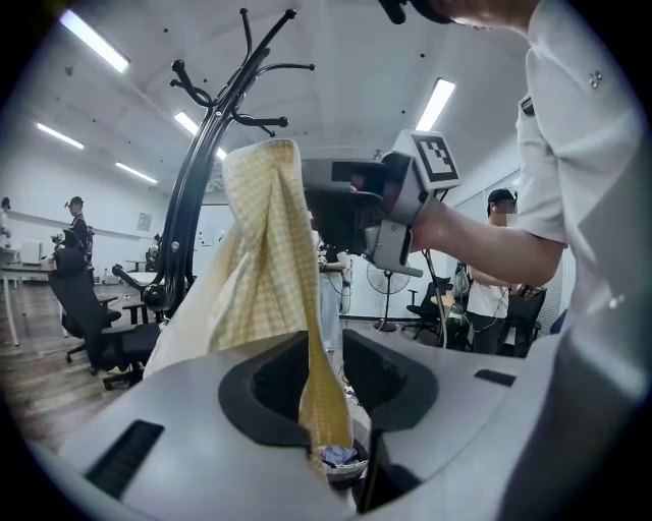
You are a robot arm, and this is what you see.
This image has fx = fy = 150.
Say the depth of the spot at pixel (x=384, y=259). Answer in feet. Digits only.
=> 0.5
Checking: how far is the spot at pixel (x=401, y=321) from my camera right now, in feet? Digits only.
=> 10.0
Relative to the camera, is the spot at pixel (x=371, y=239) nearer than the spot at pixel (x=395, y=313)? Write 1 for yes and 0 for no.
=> 1
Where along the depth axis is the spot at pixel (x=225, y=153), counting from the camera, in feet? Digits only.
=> 6.8
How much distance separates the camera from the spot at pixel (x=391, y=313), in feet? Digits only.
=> 10.1
